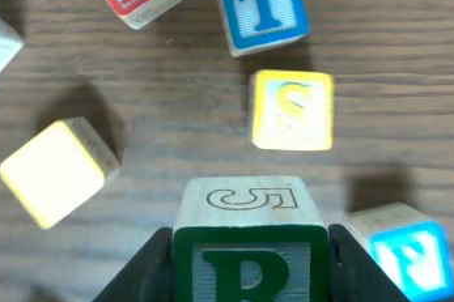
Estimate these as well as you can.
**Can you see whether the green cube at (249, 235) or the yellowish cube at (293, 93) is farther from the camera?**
the yellowish cube

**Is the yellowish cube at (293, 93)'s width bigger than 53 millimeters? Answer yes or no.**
no

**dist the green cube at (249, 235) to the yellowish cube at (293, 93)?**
93 millimeters

